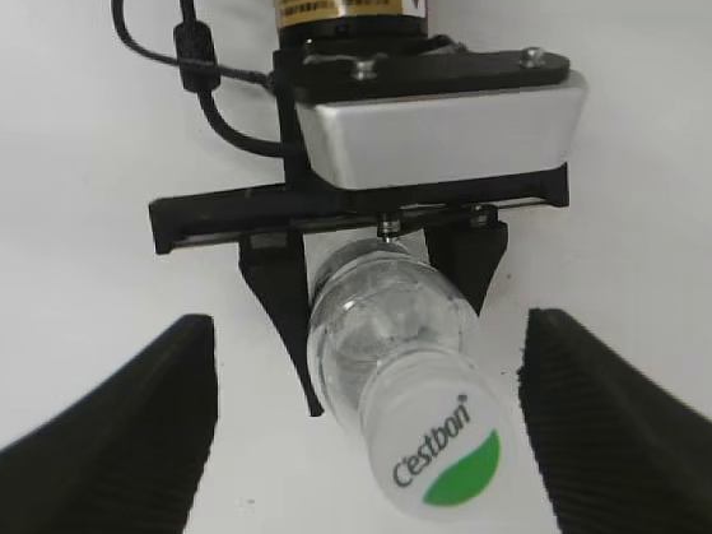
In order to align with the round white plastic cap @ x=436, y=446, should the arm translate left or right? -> right
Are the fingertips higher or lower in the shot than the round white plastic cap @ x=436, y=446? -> higher
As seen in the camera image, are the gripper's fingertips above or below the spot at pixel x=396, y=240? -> below
